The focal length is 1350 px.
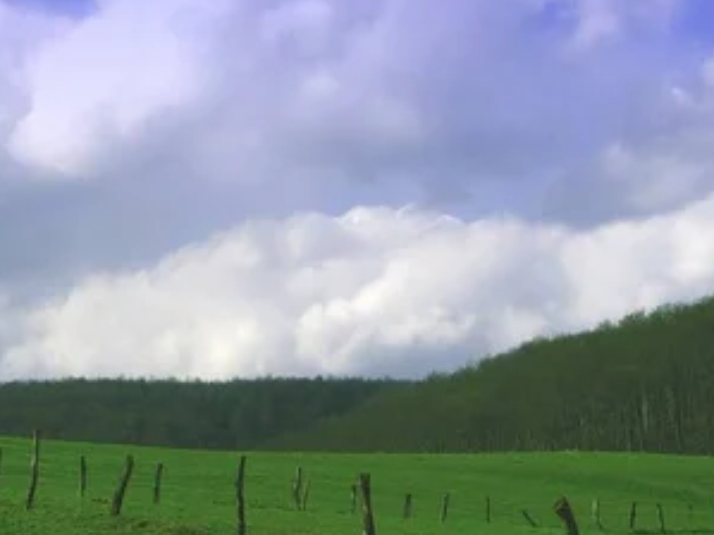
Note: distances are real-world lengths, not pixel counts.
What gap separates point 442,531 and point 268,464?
31.3 meters

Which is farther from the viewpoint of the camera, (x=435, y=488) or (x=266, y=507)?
(x=435, y=488)

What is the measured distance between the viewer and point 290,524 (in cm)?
4540

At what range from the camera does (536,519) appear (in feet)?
203

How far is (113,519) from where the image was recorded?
3811cm

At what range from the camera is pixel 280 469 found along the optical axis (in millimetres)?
75238

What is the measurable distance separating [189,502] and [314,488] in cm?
1492

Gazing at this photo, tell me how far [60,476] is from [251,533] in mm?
22880

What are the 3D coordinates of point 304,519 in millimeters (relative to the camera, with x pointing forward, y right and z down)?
(48171, -1881, 8990)

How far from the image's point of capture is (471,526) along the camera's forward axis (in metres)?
52.8

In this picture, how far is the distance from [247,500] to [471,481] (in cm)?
2451

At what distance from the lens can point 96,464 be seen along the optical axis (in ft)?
216

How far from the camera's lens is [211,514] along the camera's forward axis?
46.7 metres

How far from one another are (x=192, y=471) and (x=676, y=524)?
23719mm

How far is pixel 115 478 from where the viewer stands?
60.6 metres

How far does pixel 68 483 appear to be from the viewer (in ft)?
183

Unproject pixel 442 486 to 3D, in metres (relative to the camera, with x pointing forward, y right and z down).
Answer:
(75.47, 4.69, 12.09)

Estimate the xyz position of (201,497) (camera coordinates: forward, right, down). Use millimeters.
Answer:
(55054, -6359, 9470)

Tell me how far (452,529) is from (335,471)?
27.2 meters
